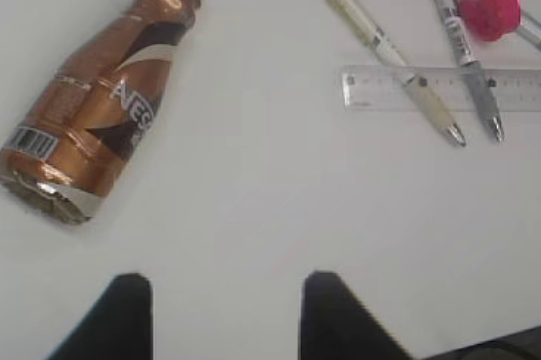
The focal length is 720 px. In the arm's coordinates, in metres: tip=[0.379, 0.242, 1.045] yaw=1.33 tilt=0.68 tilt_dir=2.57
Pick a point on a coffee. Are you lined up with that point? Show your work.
Coffee: at (105, 89)
Going straight down, the gripper lands at: (87, 334)
Error right in the picture ≈ -0.002 m
Error up in the picture ≈ 0.120 m
Picture right, in the arm's axes = (cos(yaw), sin(yaw)) = (cos(1.33), sin(1.33)) = (0.238, 0.971)
Picture up, in the arm's axes = (-sin(yaw), cos(yaw)) = (-0.971, 0.238)
Move = error right × picture right + error up × picture up = -0.002 × (0.238, 0.971) + 0.120 × (-0.971, 0.238) = (-0.117, 0.027) m
New position = tip + move = (0.379, 0.242) + (-0.117, 0.027) = (0.262, 0.269) m
Length of the move = √((-0.117)² + 0.027²) = 0.120 m
Lined up (within 0.02 m)? 0.120 ≥ 0.02, so no
